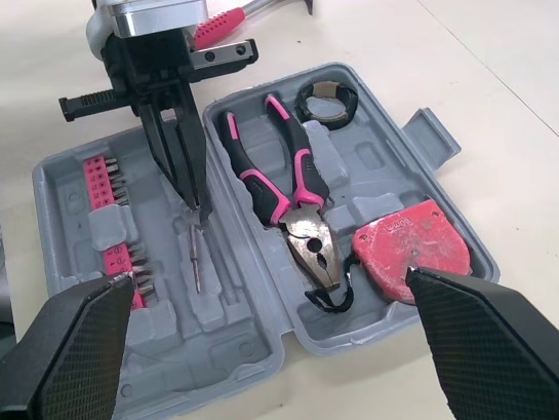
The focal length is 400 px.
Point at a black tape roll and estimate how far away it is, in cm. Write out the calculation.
Location: (327, 89)
Edges: (298, 95), (355, 112)
Size in the image = √((355 - 298)² + (112 - 95)²) = 59 px
True size ≈ 4.3 cm
Distance = focal length × true size / size in the image = 400 × 4.3 / 59 = 29.2 cm
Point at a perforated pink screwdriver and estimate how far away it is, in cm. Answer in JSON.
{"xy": [217, 26], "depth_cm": 34.5}
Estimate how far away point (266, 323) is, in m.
0.215
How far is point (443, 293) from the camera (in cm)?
8.5
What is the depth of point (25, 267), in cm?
26.3
